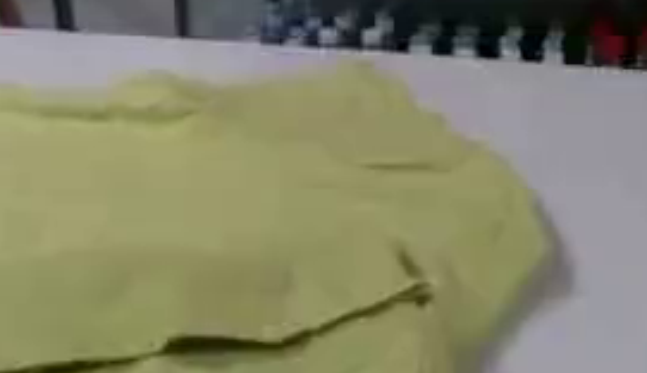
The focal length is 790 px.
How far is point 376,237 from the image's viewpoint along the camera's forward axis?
1.088 ft

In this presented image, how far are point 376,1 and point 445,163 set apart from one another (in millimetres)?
1123

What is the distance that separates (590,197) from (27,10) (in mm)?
2033

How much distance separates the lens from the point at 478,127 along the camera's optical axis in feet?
1.493

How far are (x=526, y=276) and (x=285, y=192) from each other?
12.5 centimetres

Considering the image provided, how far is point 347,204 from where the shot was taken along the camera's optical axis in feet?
1.210

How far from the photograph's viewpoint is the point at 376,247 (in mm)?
322

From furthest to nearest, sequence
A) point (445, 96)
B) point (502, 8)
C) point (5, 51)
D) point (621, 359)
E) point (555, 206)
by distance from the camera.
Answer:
point (502, 8)
point (5, 51)
point (445, 96)
point (555, 206)
point (621, 359)

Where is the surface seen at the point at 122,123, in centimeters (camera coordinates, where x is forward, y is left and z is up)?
(46.2, 11.4, 3.5)

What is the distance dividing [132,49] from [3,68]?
0.089m

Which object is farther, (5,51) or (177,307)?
(5,51)

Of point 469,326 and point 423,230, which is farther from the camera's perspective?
point 423,230

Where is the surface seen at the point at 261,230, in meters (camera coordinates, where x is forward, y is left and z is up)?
(0.345, 0.027, -0.020)

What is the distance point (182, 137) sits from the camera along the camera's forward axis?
0.441 meters

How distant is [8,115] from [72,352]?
24.9cm

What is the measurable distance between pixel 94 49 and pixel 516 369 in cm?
42.9

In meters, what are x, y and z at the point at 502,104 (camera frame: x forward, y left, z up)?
(0.490, -0.109, 0.049)

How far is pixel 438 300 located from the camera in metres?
0.293

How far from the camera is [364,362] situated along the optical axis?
263 mm

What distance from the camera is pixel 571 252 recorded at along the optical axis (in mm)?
333

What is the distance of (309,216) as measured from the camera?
0.357 m

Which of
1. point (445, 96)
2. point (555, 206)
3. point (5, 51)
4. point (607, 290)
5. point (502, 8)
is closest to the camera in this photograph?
point (607, 290)

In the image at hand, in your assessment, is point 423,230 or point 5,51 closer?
point 423,230
